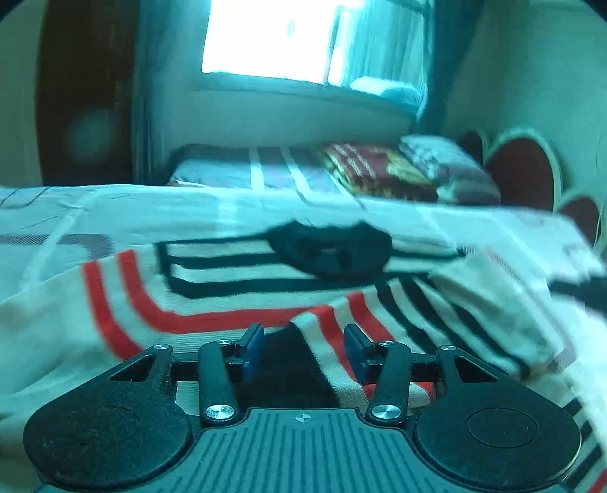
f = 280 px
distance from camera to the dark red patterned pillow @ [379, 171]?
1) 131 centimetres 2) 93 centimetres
1)
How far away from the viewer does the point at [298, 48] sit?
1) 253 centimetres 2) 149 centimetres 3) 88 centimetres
2)
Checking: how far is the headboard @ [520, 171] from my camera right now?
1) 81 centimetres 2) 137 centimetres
2)
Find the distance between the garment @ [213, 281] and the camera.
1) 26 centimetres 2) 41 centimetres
1)
